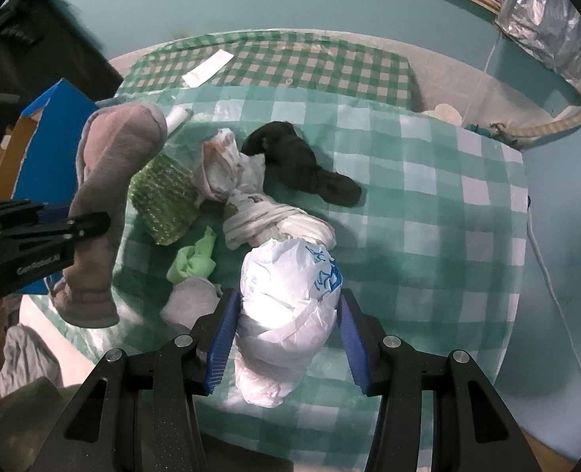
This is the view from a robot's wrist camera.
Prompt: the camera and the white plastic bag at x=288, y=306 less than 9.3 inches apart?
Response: yes

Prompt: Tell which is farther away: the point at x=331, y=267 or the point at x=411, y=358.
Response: the point at x=331, y=267

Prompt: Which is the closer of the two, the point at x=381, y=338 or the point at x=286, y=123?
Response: the point at x=381, y=338

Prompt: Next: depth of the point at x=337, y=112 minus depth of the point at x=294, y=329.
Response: around 5.3 inches

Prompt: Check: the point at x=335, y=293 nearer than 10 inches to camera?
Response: yes

